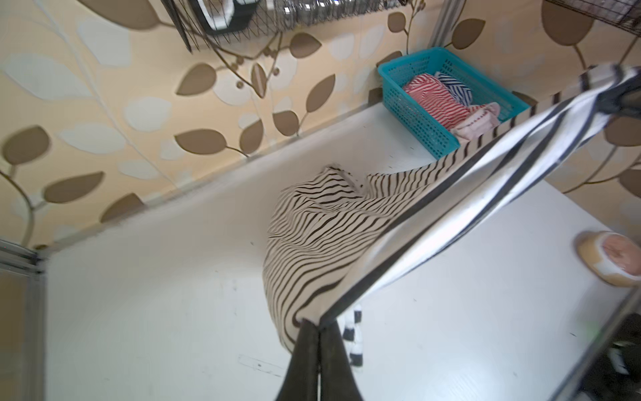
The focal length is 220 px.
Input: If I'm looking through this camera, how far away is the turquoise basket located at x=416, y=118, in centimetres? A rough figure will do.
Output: 60
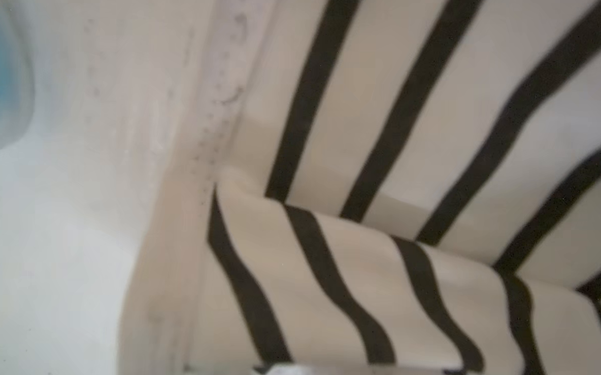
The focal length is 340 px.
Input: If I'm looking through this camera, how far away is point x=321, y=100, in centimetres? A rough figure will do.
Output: 7
